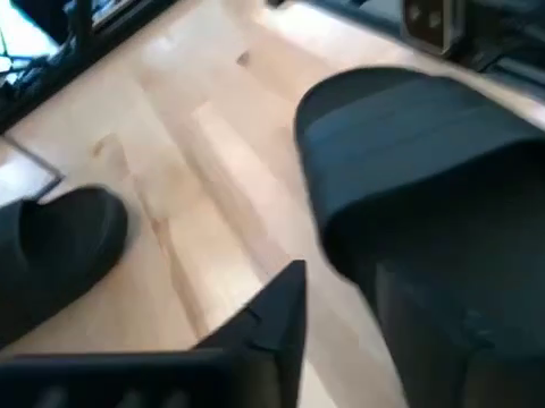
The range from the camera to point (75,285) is 26.5 centimeters.
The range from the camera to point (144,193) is 30.9 centimeters.
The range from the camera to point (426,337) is 6.9 centimeters.
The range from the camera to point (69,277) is 26.3 centimeters.
